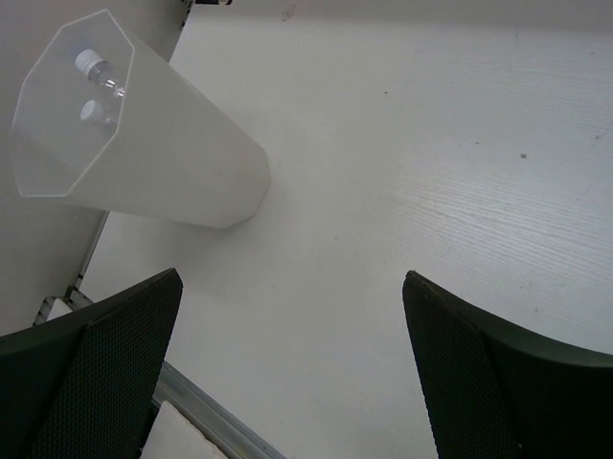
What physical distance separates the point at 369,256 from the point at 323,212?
0.099 metres

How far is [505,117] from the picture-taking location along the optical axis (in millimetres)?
462

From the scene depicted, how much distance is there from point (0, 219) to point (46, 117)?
0.371m

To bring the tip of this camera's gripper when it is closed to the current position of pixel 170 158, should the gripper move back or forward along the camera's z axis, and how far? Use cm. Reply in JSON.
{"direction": "forward", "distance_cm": 26.6}

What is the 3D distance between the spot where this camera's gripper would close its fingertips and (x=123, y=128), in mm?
285

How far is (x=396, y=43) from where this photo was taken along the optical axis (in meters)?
0.550

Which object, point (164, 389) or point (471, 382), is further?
point (164, 389)

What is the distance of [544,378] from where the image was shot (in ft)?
0.197

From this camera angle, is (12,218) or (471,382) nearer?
(471,382)

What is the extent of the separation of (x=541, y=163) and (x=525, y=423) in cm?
45.2

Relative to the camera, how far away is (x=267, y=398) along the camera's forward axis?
542 mm

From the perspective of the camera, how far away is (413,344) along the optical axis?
0.447ft

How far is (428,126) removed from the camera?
505mm

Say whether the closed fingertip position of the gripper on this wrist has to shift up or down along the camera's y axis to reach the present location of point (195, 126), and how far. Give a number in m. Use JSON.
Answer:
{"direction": "up", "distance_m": 0.146}

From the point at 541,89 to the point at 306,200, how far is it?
1.099 feet

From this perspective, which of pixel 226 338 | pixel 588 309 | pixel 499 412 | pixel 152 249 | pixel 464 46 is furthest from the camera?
pixel 152 249

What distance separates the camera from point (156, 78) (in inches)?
15.15

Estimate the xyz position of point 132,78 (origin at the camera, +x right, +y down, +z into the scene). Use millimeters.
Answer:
(-166, -150, 355)

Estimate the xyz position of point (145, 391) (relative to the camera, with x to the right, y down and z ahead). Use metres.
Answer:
(-0.052, 0.050, 0.119)

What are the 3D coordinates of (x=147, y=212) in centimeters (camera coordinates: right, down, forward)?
(-20.0, -2.8, 46.7)

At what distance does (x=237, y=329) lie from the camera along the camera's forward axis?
0.589 meters

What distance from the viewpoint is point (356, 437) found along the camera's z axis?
1.550 feet

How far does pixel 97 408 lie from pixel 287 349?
466 millimetres

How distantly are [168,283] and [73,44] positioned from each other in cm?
45.5

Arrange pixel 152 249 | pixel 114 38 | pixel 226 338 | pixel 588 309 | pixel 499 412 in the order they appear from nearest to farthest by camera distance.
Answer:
1. pixel 499 412
2. pixel 588 309
3. pixel 114 38
4. pixel 226 338
5. pixel 152 249

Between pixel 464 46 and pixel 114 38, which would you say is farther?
pixel 464 46

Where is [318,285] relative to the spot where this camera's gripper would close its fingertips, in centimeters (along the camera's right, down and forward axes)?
(2.3, 5.5, 38.8)
